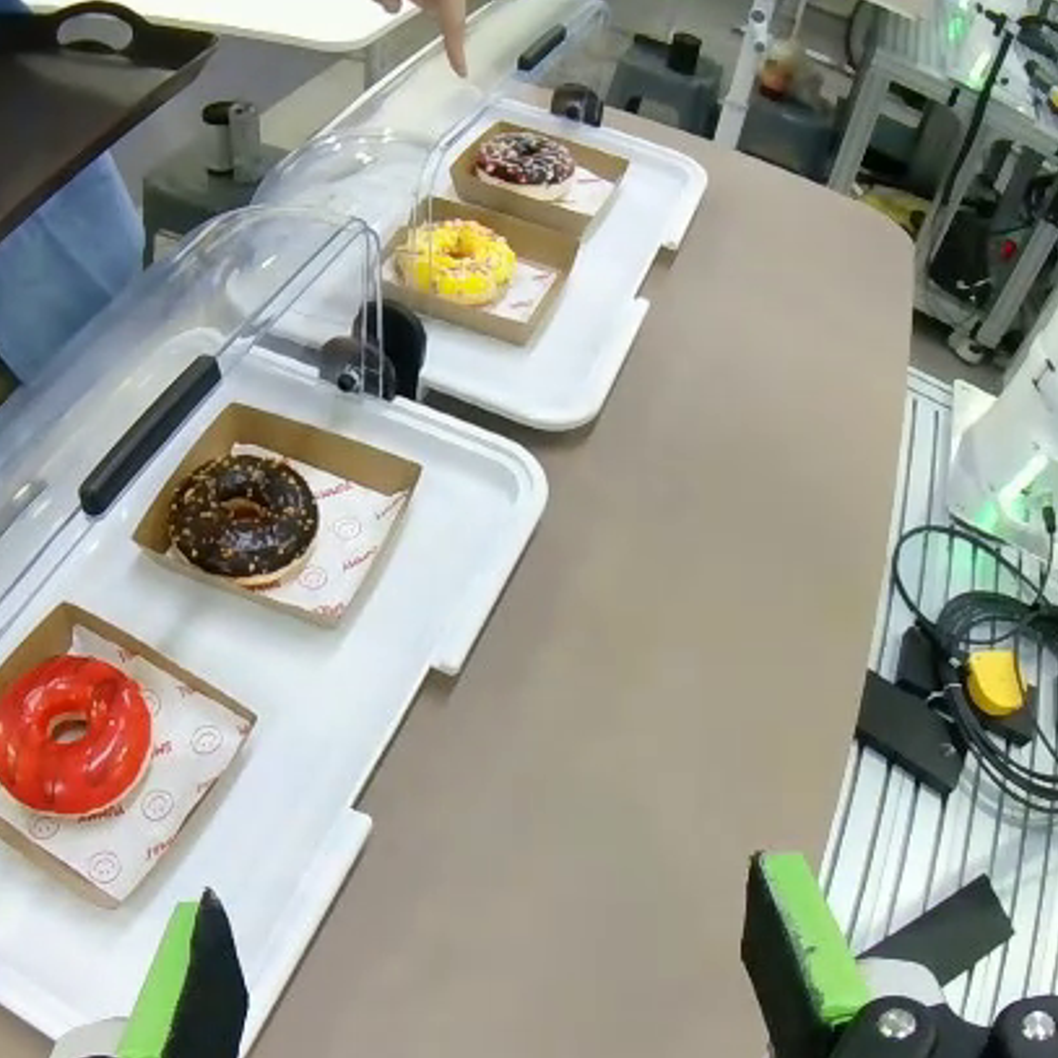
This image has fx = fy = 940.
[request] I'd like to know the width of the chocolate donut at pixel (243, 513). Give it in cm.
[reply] Approx. 9.2 cm.
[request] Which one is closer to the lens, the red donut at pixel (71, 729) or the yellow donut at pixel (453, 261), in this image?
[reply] The red donut.
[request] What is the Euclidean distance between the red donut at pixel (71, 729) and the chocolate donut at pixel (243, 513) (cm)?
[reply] Approx. 16.9 cm.
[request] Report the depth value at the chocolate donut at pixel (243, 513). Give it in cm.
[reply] Approx. 57.4 cm.
